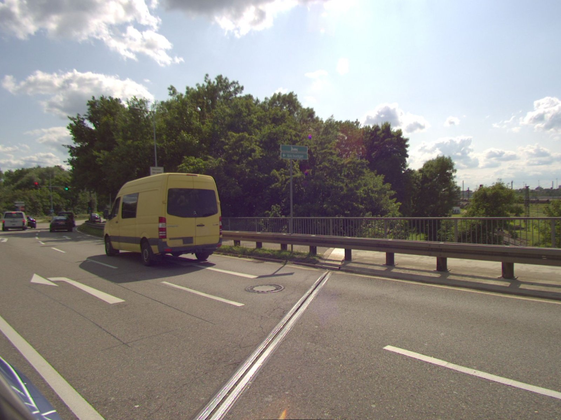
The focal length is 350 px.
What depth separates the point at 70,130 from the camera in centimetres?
3795

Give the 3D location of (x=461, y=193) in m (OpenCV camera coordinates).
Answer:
(31.29, -2.74, 58.88)

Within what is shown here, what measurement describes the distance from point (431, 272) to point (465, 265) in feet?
3.86

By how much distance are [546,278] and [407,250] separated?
2686mm

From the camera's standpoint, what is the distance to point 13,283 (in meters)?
8.40

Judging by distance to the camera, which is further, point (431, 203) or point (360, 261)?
point (431, 203)

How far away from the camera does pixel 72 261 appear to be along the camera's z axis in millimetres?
12529

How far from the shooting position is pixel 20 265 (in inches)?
461

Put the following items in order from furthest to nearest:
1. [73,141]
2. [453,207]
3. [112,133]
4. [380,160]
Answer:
[453,207] > [380,160] > [73,141] > [112,133]

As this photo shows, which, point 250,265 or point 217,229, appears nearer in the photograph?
point 217,229

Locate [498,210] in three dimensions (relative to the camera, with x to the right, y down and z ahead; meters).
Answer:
(21.50, 0.07, 33.53)

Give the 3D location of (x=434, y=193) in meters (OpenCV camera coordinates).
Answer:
(29.14, -3.11, 64.84)

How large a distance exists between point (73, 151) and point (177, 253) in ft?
113

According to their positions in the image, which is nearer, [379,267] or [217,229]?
[379,267]

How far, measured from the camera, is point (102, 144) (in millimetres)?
34343

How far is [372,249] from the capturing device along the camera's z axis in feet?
28.6

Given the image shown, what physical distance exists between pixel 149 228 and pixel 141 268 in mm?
1350

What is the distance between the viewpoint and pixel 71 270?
1051 cm

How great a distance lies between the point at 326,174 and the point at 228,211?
988 cm

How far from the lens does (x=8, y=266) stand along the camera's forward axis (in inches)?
453

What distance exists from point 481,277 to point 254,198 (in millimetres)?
16291

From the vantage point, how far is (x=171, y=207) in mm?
9197

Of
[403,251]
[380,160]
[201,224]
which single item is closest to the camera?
[403,251]
